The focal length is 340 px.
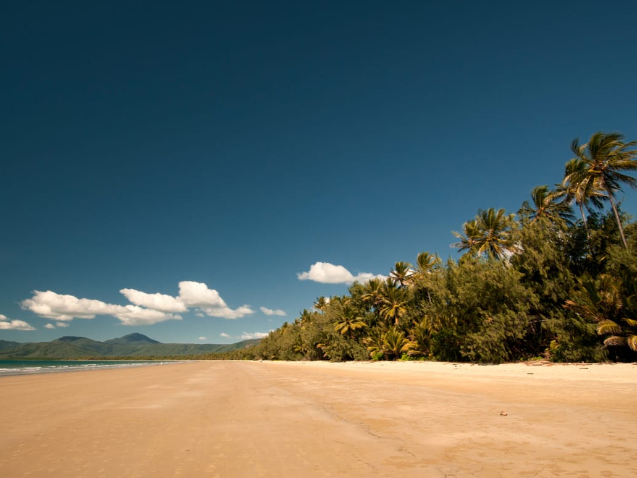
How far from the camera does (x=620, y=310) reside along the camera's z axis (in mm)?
16562

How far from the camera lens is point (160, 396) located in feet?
34.6

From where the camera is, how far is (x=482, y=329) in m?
22.3

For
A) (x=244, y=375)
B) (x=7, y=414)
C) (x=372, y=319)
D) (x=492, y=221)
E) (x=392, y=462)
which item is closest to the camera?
(x=392, y=462)

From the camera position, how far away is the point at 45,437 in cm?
535

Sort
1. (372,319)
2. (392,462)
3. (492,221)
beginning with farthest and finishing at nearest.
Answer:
1. (372,319)
2. (492,221)
3. (392,462)

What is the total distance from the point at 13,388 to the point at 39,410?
9.09 m

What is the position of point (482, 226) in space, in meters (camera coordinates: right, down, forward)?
(18.81, -1.44, 39.95)

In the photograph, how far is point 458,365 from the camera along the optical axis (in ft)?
74.9

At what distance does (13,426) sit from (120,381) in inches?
529

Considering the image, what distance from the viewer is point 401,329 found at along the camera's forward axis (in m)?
41.0

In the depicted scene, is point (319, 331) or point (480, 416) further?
point (319, 331)

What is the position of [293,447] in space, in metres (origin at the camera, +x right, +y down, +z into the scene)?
(-0.33, 2.69, 4.41)

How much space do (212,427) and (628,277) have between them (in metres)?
19.3

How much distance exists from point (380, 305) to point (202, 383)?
113 ft

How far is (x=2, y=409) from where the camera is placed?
841cm

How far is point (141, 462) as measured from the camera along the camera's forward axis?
395cm

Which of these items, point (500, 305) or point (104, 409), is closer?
point (104, 409)

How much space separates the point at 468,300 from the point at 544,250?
5.51 meters

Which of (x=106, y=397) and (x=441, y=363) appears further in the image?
(x=441, y=363)

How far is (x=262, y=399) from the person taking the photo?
910 cm

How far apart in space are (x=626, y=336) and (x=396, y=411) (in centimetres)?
1549

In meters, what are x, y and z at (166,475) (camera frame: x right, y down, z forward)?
(-1.58, 2.46, 3.51)
